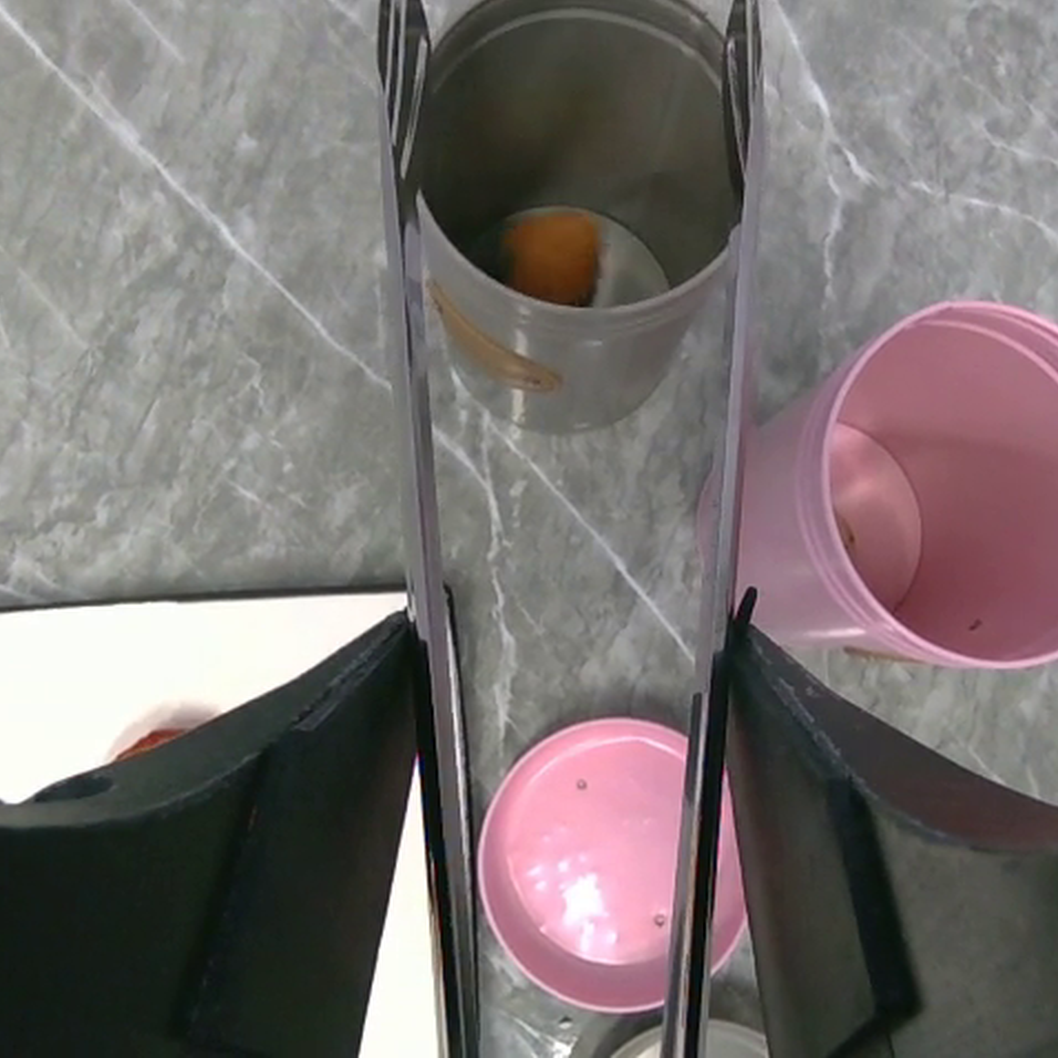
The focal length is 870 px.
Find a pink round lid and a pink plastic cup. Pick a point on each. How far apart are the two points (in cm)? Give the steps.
Pink round lid: at (578, 870), depth ≈ 36.5 cm
Pink plastic cup: at (789, 552), depth ≈ 27.3 cm
Difference in the image plane ≈ 15.3 cm
Depth difference = 36.5 - 27.3 = 9.2 cm
Total distance = sqrt(difference in the image plane^2 + depth difference^2) = sqrt(15.3^2 + 9.2^2) = 17.9 cm
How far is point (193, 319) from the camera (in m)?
0.38
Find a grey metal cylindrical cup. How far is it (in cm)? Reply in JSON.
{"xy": [569, 384], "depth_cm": 30.7}
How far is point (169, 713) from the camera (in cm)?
35.0
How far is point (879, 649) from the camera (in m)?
0.28
